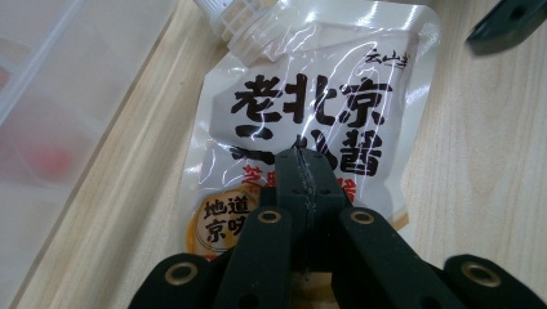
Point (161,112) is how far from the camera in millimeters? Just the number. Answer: 121
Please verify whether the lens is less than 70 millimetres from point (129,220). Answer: Nope
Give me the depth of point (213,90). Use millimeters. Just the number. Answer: 100
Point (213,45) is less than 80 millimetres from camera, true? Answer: Nope
